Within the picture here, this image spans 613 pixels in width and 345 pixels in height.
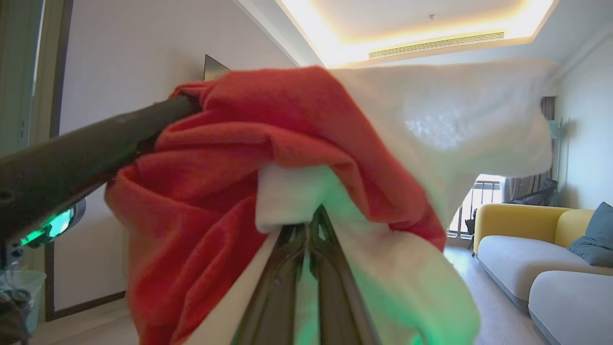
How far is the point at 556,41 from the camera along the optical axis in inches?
87.62

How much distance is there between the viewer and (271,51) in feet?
8.534

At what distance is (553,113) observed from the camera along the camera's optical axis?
2.698 meters

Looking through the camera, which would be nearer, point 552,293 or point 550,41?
point 552,293

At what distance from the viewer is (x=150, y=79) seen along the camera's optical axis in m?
1.492

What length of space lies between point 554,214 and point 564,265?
1063mm

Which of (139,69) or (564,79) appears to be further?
(564,79)

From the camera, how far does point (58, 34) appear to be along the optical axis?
1111mm

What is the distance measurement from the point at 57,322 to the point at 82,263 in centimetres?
27.7

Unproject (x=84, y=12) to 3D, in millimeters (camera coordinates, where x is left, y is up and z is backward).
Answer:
(1191, 860, -1200)

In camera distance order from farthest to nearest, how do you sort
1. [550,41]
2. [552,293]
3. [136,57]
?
[550,41]
[136,57]
[552,293]

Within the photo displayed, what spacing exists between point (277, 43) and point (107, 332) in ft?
9.221

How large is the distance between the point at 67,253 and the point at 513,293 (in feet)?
8.287

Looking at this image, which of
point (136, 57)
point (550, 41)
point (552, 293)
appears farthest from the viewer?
point (550, 41)

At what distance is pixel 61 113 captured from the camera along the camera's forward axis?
1159 millimetres

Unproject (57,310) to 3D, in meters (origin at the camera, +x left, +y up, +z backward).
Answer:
(1.224, -0.681, -1.096)

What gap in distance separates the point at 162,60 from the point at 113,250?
1221 millimetres

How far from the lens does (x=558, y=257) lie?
1387mm

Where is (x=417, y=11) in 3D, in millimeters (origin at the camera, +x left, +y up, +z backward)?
(-1130, 1619, -2336)

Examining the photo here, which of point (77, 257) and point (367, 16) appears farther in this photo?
point (367, 16)

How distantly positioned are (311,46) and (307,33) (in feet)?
0.481

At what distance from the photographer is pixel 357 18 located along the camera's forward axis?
2.536 m

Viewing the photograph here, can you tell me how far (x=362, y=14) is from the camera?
2.460 m
